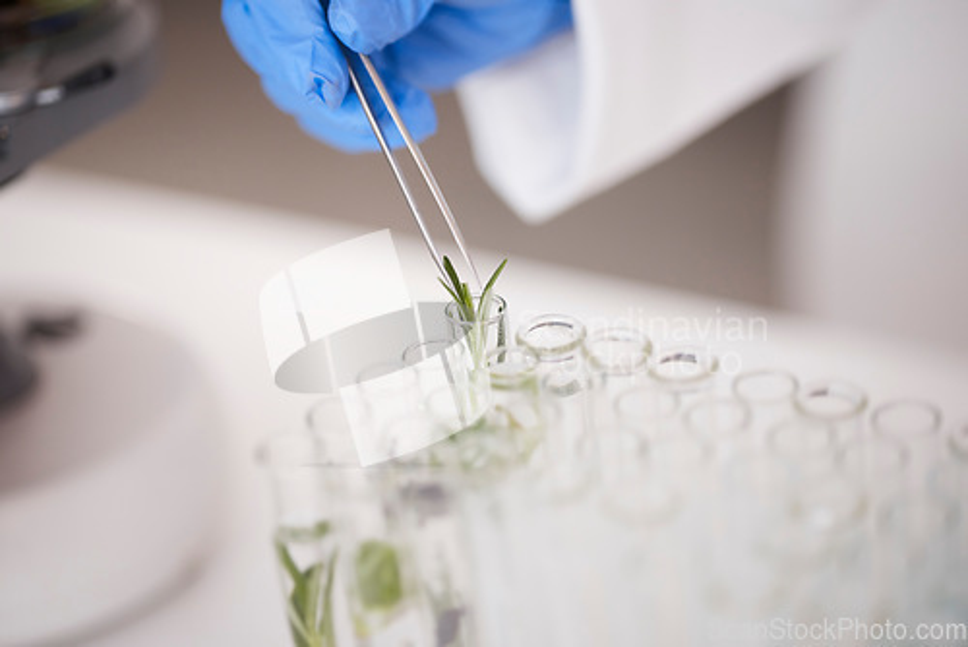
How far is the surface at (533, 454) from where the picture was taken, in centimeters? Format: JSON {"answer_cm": 47.6}
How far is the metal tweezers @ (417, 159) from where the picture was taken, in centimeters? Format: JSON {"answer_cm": 43.9}
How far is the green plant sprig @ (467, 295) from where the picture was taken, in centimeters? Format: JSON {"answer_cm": 42.6}
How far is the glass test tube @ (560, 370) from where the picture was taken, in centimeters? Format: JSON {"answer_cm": 45.8}
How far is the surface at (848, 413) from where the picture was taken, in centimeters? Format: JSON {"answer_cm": 45.4}
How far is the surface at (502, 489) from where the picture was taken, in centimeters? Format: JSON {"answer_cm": 48.1}
